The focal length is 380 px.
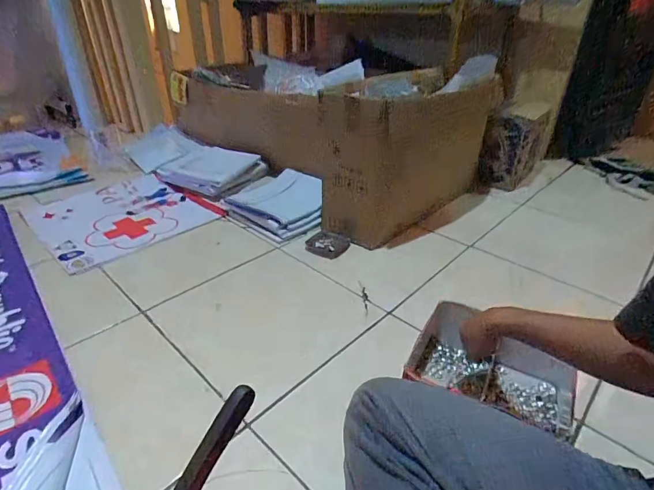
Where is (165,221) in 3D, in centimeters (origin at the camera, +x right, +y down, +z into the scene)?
(-54.6, -7.9, 130.1)

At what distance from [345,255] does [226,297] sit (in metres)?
0.365

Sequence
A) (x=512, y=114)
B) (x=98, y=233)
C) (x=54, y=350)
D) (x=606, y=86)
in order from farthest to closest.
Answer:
1. (x=606, y=86)
2. (x=512, y=114)
3. (x=98, y=233)
4. (x=54, y=350)

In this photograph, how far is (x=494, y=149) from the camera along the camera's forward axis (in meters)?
1.417

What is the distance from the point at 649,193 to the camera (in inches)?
61.61

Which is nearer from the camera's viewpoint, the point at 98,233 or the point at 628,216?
the point at 98,233

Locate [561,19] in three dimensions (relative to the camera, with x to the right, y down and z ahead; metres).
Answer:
(0.981, -0.942, 1.607)

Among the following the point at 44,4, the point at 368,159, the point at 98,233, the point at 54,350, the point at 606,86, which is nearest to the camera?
the point at 54,350

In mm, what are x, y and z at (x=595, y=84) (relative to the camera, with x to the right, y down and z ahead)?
(1184, -708, 1694)

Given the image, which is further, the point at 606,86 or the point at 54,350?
the point at 606,86

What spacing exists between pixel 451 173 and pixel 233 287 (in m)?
0.867

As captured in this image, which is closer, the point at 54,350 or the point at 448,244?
the point at 54,350

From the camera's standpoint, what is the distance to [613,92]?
175.1 cm

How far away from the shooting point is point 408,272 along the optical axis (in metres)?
1.050

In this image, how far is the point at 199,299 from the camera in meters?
0.909

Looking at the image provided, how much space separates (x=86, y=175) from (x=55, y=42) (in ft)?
3.927

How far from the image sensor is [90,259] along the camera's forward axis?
1.104m

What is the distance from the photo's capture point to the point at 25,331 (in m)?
0.836

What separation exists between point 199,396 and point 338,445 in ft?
0.873

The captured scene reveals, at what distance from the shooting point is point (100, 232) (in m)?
1.238

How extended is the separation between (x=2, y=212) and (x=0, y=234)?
14.1 cm

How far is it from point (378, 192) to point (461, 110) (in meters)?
0.350

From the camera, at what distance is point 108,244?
1181 millimetres
